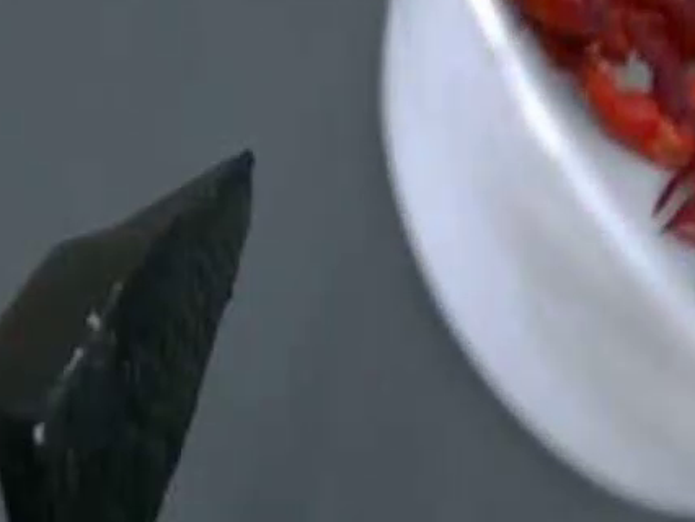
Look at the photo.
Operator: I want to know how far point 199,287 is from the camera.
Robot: It's about 11.4 cm away.
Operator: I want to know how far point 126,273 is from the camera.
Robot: It's about 9.7 cm away.
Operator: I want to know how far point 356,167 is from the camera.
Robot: It's about 24.1 cm away.
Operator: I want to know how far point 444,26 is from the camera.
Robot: It's about 17.4 cm away.
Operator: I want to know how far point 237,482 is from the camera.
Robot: It's about 20.2 cm away.
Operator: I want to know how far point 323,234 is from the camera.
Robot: It's about 23.0 cm away.
